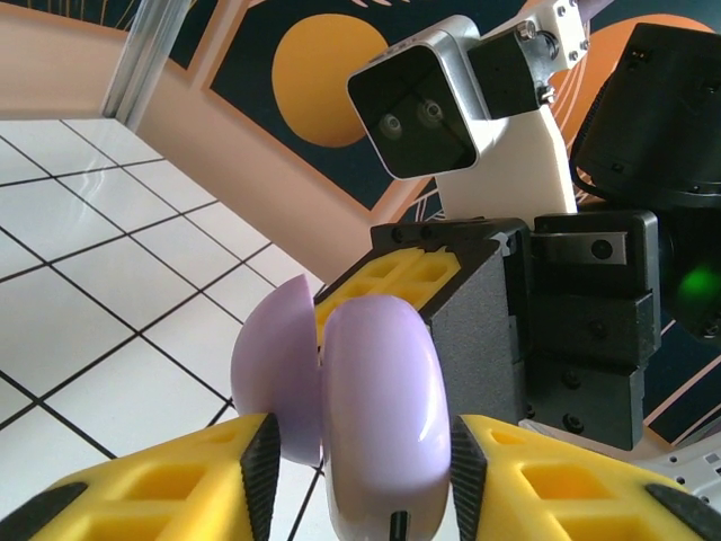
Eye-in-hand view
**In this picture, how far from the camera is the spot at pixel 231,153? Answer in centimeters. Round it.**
Roughly 69 cm.

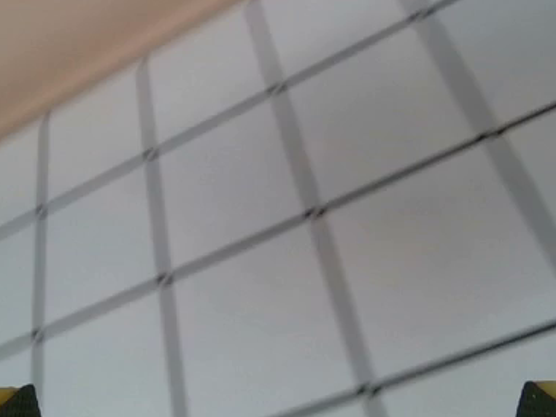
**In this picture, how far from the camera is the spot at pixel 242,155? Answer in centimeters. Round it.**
Roughly 36 cm.

